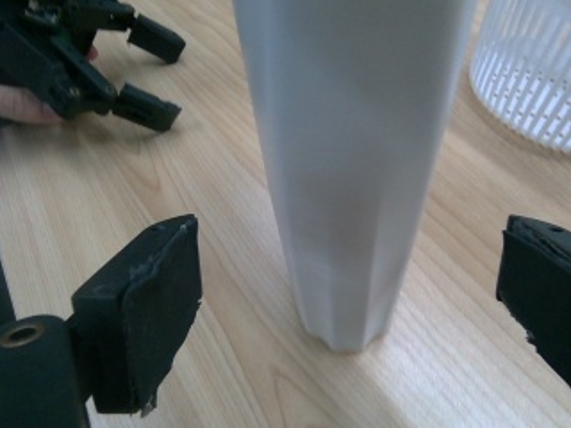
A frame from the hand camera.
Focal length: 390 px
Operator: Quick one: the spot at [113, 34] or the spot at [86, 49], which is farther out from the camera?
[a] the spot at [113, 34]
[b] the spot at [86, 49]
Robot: [a] the spot at [113, 34]
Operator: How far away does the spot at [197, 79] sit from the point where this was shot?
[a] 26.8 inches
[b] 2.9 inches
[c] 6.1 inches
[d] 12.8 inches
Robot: [d] 12.8 inches
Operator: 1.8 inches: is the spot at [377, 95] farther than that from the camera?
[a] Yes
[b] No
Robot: [a] Yes
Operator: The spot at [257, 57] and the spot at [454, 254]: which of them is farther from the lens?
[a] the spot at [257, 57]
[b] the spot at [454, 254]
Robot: [b] the spot at [454, 254]
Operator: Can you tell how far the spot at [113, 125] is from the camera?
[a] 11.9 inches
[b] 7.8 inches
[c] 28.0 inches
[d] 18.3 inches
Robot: [a] 11.9 inches
